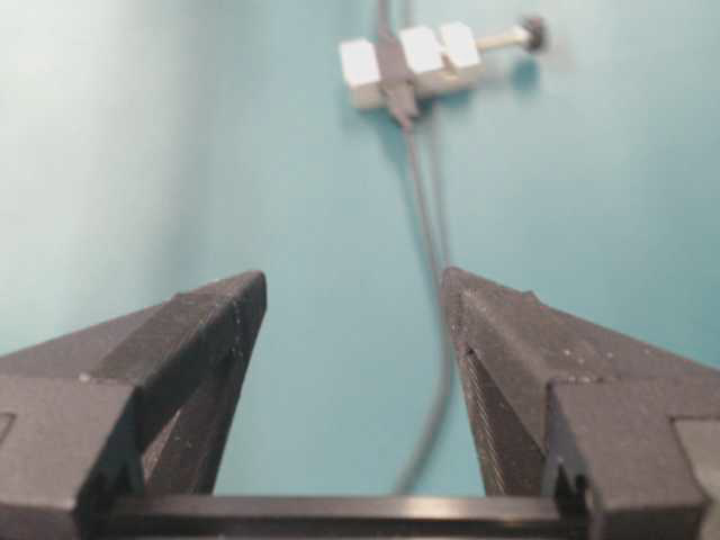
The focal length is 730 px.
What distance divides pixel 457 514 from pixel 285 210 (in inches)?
11.80

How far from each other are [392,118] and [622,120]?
0.116 meters

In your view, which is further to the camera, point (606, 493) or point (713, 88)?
point (713, 88)

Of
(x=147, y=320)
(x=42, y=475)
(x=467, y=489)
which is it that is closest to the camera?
(x=42, y=475)

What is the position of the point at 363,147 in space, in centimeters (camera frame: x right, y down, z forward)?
(0.4, -6.8, 37.6)

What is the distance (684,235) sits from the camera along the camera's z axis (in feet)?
1.096

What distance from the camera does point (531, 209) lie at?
349 millimetres

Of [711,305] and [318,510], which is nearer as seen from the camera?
[318,510]

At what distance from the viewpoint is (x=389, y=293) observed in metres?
0.338

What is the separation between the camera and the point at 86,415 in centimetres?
7.5

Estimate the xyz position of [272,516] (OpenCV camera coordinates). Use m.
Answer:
(-0.008, 0.024, 0.073)

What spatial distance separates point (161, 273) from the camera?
356 millimetres

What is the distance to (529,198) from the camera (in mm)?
352

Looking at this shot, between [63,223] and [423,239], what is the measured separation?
0.185 metres

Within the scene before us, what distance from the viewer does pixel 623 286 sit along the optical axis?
0.327 m

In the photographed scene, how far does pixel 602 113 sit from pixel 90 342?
33.0 centimetres

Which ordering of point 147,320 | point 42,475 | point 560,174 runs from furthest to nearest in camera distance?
point 560,174 → point 147,320 → point 42,475

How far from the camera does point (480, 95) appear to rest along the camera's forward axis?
1.256 ft

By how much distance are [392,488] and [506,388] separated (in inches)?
8.23

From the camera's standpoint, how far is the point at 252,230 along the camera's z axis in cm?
36.1

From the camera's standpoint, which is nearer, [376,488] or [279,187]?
[376,488]

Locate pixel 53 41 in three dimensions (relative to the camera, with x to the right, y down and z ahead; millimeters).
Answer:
(-180, -143, 435)

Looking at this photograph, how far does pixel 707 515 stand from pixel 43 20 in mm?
473
